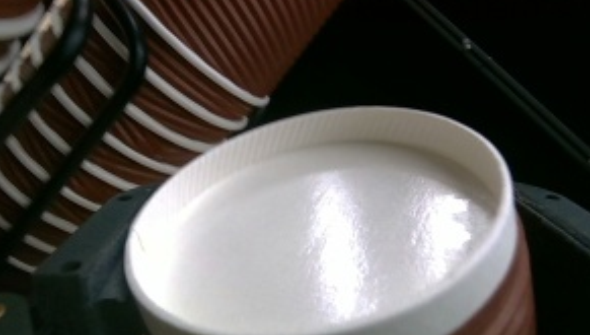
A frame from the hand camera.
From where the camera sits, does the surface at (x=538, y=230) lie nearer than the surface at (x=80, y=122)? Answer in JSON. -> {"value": true}
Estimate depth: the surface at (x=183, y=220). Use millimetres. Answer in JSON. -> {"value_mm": 85}
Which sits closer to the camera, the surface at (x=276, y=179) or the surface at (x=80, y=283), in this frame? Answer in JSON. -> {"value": "surface at (x=80, y=283)"}
